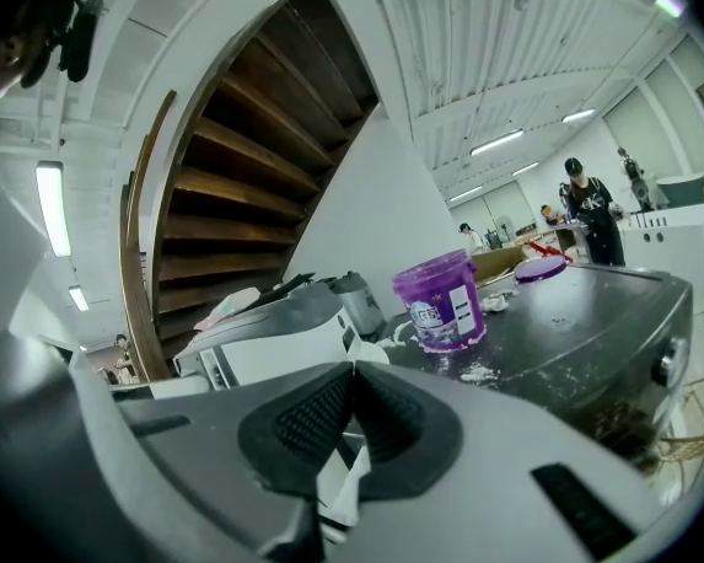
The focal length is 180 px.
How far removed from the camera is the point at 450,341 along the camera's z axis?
30.5cm

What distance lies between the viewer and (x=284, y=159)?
3.928 ft

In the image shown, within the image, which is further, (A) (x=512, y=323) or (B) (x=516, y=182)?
(B) (x=516, y=182)

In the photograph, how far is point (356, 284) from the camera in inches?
49.27

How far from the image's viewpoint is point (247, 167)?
3.069 feet

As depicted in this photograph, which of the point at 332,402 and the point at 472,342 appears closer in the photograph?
the point at 332,402

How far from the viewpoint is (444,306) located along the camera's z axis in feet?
0.97

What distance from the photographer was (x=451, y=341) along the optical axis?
30.4 centimetres

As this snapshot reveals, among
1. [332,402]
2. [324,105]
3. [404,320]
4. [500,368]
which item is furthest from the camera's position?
[324,105]

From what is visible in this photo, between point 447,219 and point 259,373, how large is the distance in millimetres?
1560

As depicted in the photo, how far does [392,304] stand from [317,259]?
31.93 inches

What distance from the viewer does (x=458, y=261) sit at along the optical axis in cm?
28.5

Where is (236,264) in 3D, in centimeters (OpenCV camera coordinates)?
(-92.4, -12.4, 134.3)

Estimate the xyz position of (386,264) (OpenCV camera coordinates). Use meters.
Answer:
(0.293, -0.140, 1.555)

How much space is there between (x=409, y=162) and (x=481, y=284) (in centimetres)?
114.1

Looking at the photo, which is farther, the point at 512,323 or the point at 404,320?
the point at 404,320

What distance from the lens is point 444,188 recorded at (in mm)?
3881

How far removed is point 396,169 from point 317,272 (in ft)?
3.89

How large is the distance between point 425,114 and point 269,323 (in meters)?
2.69

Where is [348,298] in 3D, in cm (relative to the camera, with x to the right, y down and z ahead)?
(-2.3, 10.3, 114.5)

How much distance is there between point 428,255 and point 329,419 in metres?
1.52

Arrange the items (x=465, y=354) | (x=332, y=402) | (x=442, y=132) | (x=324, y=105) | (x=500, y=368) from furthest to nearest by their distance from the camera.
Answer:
(x=442, y=132), (x=324, y=105), (x=465, y=354), (x=500, y=368), (x=332, y=402)

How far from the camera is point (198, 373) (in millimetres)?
463
